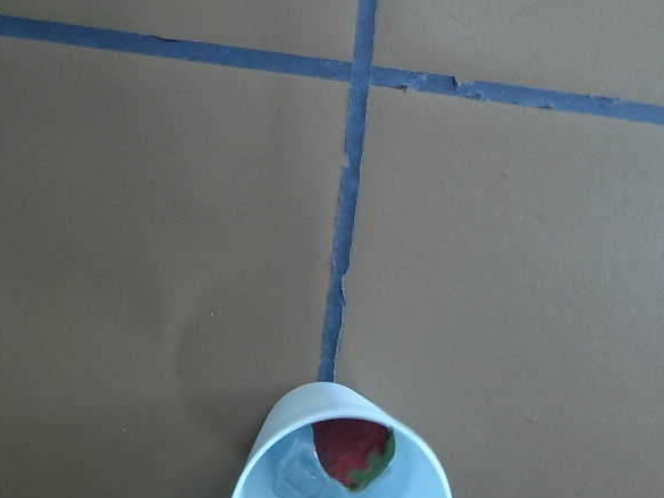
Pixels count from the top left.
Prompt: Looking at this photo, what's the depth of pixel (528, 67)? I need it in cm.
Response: about 27.4 cm

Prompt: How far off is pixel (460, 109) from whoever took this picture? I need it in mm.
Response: about 270 mm

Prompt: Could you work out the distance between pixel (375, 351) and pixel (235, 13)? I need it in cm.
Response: about 18.0 cm

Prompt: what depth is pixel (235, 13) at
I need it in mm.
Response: about 258 mm

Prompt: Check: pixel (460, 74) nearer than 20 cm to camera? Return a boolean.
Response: false

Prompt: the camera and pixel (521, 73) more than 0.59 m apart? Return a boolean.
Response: false

